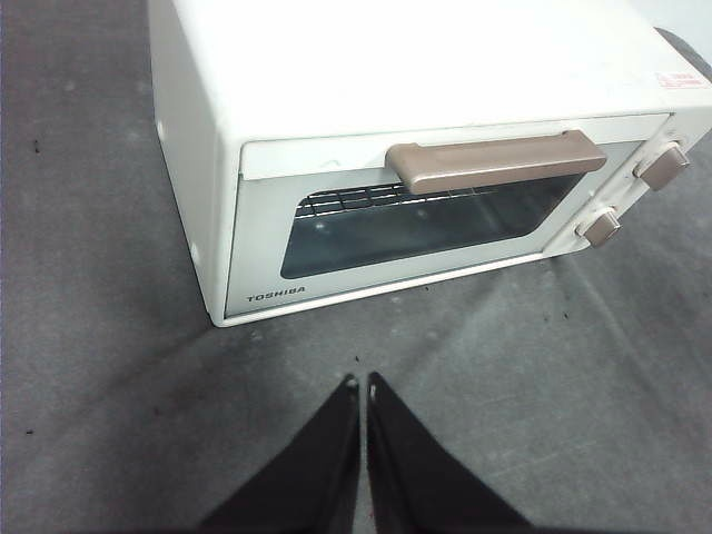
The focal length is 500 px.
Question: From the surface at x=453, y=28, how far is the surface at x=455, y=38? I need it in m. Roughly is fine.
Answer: 0.01 meters.

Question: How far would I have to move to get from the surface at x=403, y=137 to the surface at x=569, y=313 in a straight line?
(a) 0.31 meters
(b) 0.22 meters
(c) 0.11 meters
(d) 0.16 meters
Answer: (a)

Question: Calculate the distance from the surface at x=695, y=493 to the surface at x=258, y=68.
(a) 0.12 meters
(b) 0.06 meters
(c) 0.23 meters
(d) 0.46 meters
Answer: (d)

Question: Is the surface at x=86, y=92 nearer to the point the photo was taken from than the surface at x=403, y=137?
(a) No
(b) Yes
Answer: (a)

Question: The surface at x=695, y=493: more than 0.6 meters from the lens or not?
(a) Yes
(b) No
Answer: (b)

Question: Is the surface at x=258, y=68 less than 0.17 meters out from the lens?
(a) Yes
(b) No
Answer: (b)

